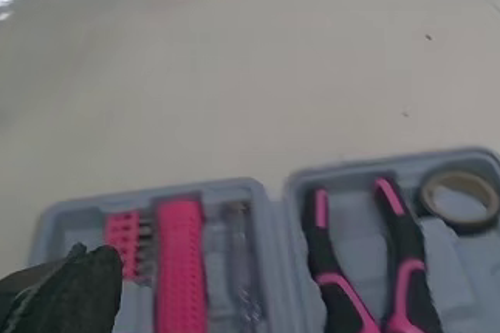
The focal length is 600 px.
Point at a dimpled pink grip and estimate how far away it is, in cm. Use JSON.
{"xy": [180, 326], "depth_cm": 25.8}
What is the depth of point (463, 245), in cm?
30.2
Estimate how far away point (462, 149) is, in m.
0.34
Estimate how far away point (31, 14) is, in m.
0.51
